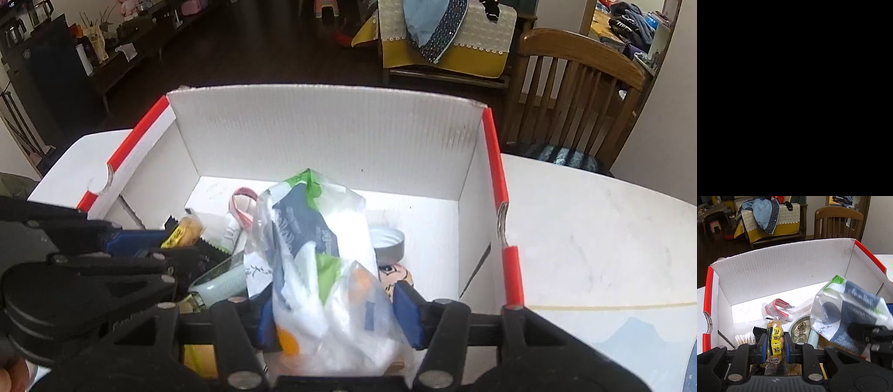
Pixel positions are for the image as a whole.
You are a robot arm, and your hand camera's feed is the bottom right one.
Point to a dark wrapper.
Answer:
(758, 331)

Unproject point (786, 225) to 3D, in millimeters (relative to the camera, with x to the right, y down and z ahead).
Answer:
(-79, -864, 1563)

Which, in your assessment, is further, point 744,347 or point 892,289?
point 892,289

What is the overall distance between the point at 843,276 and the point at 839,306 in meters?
0.20

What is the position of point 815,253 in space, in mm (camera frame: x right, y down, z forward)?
(38, -76, 244)

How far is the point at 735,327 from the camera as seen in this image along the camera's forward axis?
231 millimetres

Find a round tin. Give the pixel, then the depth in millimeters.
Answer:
[800,329], 188 millimeters

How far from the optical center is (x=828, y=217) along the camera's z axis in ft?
2.69

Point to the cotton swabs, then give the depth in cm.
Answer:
(745, 338), 19.0 cm

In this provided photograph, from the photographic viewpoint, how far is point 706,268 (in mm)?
1503

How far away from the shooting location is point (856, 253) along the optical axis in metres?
0.26

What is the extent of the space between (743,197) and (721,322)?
166.30 inches

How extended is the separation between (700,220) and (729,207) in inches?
46.76

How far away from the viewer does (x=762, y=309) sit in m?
0.26

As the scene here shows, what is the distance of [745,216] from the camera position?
4.230ft

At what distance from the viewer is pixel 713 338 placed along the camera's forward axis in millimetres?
120

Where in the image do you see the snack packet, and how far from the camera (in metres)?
[776,343], 0.134 metres

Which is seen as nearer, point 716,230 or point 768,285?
point 768,285

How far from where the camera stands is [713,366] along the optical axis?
0.06 metres

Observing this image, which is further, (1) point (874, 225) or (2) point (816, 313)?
(1) point (874, 225)

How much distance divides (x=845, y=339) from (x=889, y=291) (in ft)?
0.42
